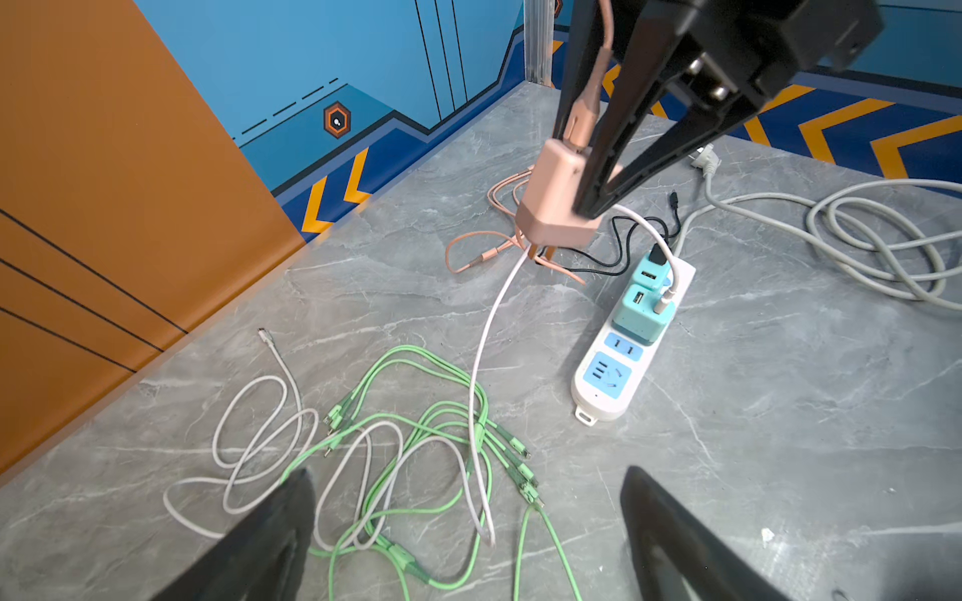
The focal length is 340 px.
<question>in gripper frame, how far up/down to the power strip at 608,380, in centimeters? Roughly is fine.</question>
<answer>down 12</answer>
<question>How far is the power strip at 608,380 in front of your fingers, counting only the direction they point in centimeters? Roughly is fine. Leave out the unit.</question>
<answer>18</answer>
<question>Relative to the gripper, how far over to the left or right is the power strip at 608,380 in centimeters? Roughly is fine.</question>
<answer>right 13</answer>
